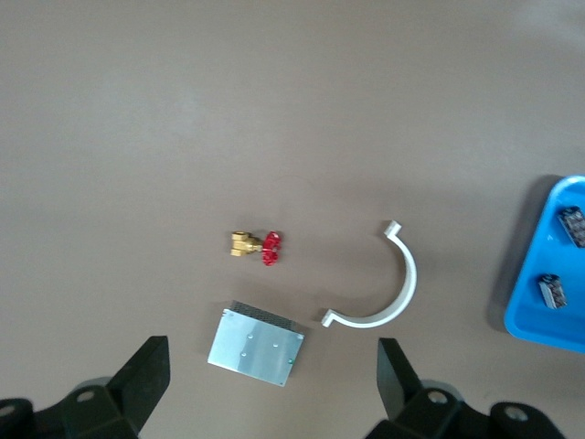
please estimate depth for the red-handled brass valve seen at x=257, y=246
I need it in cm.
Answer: 54
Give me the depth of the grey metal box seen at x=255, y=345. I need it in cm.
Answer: 55
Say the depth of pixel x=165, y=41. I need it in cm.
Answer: 51
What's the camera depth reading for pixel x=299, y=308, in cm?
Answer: 58
